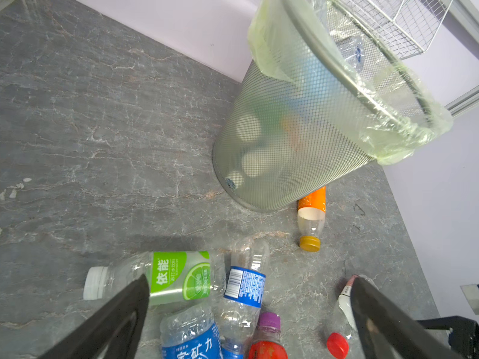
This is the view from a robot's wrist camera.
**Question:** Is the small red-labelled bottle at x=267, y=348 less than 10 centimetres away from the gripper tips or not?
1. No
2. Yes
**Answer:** 1.

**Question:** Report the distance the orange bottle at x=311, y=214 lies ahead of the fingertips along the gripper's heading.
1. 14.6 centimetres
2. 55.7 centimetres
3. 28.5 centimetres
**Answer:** 3.

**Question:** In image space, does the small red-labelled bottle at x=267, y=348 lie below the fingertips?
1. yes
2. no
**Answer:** 1.

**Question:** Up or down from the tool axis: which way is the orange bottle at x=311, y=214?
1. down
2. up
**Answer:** 1.

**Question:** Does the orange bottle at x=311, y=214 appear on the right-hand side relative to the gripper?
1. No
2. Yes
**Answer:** 2.

